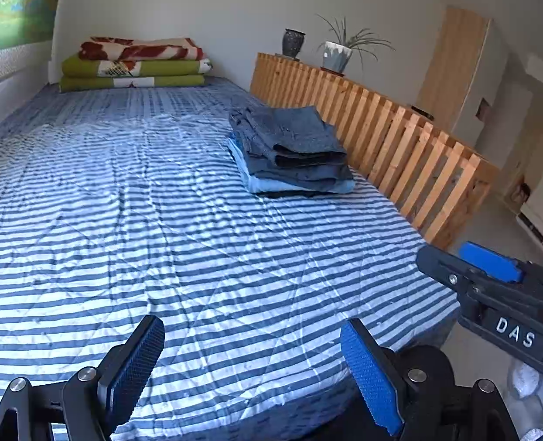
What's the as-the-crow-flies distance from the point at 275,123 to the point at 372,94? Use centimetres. 50.9 centimetres
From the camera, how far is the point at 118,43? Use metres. 1.361 metres
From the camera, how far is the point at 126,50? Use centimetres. 137.9 centimetres
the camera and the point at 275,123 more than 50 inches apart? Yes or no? no
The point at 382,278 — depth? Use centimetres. 55.8 centimetres
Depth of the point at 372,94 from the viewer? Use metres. 0.954 metres
